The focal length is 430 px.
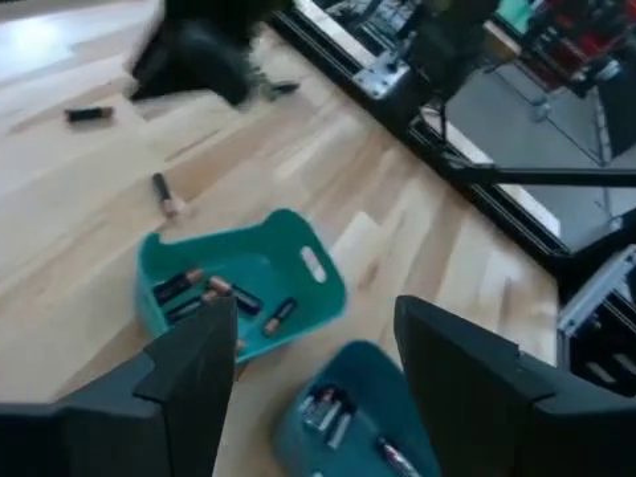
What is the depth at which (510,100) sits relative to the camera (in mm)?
3991

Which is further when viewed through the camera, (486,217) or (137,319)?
(486,217)

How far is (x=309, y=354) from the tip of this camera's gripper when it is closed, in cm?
27.4

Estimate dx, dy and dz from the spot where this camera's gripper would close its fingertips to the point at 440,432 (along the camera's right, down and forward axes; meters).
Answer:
(0.023, 0.018, -0.024)

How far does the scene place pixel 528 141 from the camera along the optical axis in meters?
3.615

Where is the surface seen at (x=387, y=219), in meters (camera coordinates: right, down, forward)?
(0.085, -0.024, 0.544)

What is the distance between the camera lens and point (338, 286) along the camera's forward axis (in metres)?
0.349

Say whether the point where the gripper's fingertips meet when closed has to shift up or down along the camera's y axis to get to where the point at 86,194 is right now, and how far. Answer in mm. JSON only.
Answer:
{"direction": "up", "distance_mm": 57}

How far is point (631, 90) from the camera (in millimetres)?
3811

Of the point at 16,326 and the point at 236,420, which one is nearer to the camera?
the point at 16,326

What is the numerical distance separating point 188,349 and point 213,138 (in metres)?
0.413

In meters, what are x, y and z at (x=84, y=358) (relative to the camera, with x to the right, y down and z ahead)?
(-0.156, 0.080, 0.272)

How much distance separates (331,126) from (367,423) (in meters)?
0.389

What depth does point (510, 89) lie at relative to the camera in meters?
4.166

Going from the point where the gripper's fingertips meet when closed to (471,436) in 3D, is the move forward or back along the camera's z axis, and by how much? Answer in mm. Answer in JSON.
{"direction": "back", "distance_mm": 34}

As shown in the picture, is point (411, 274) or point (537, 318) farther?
point (537, 318)

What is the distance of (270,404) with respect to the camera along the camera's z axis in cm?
32.7

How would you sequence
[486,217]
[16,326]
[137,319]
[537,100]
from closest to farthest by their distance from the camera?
[16,326] < [137,319] < [486,217] < [537,100]

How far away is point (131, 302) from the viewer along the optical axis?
31.0 centimetres

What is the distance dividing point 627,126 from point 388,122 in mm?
4129

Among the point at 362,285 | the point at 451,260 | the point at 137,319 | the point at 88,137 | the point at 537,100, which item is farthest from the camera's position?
the point at 537,100

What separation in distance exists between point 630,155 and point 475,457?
15.761ft

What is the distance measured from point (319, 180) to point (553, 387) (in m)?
0.459

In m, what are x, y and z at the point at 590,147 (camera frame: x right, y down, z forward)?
(2.564, -0.858, 4.250)

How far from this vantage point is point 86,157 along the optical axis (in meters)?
0.356

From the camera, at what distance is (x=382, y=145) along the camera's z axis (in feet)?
2.096

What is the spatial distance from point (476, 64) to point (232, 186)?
1.217 feet
